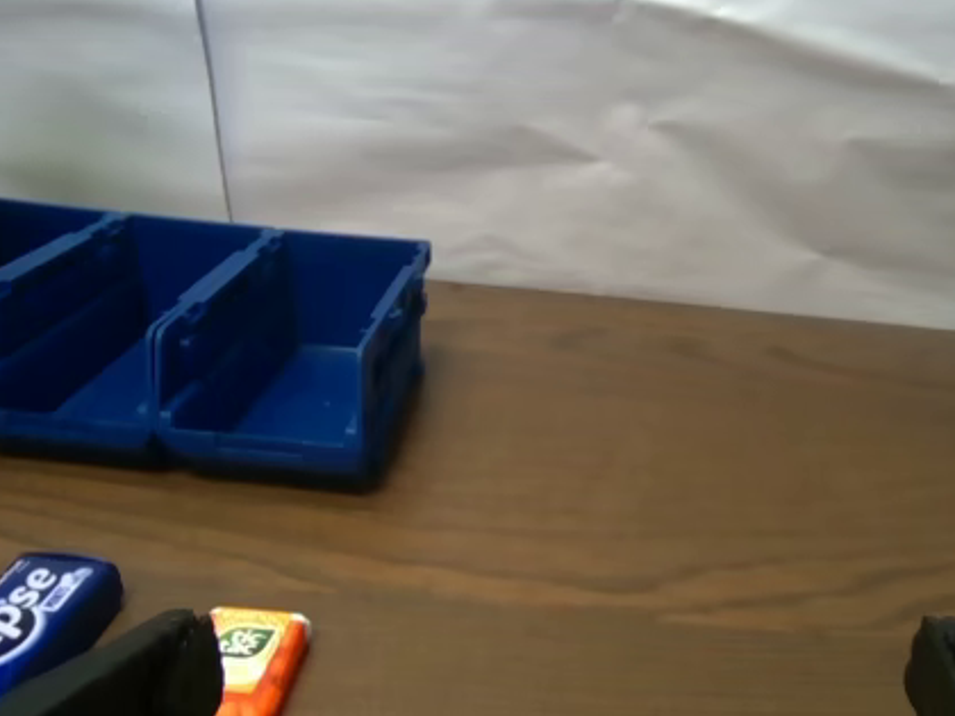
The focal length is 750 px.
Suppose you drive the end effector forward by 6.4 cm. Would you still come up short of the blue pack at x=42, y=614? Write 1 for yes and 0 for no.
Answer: 1
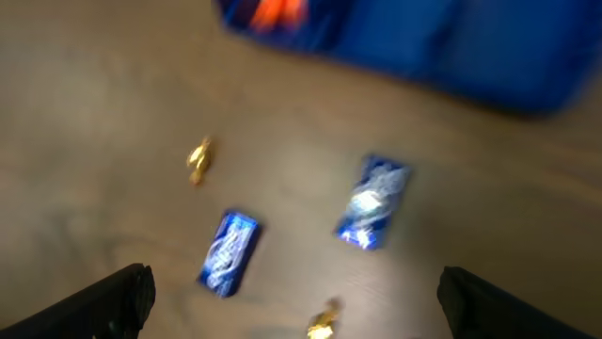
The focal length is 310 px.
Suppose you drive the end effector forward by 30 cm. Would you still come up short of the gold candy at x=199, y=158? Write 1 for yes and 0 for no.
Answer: 0
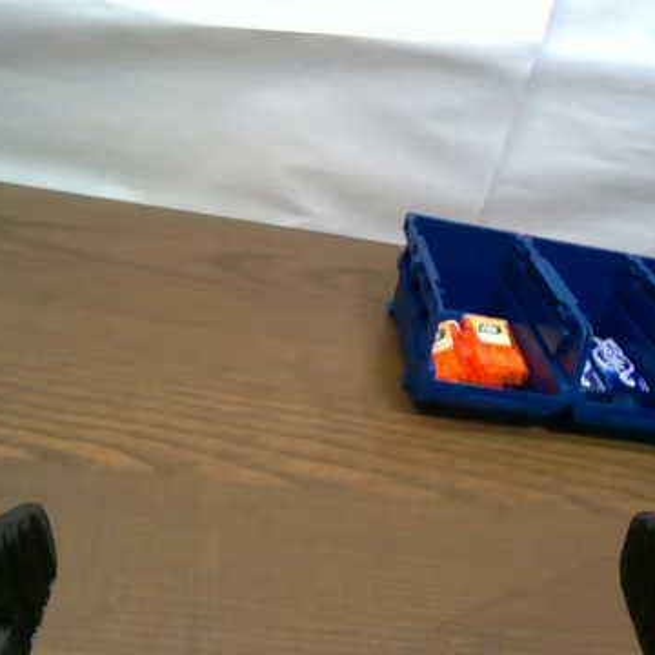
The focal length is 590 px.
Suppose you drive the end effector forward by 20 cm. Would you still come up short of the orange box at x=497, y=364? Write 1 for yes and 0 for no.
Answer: 1
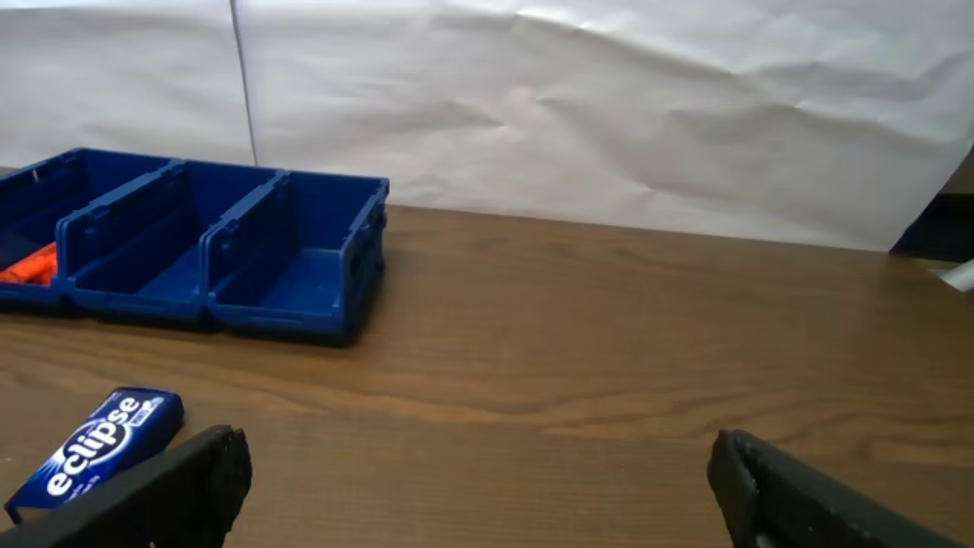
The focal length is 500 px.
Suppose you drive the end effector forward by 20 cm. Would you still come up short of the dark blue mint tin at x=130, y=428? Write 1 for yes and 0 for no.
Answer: 0
